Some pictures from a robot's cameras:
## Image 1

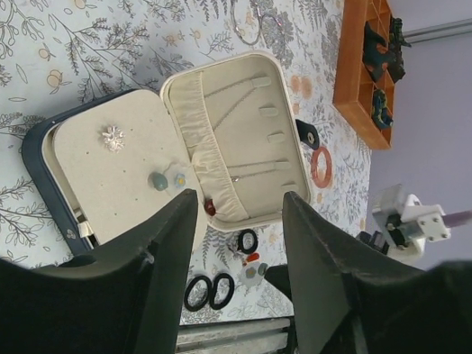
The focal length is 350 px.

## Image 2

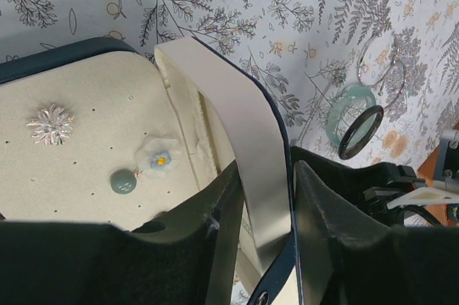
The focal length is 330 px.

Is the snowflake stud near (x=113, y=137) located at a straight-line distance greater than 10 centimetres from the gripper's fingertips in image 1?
Yes
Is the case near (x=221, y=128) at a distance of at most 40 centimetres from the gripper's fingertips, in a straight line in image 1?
Yes
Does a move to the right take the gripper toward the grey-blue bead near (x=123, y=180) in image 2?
No
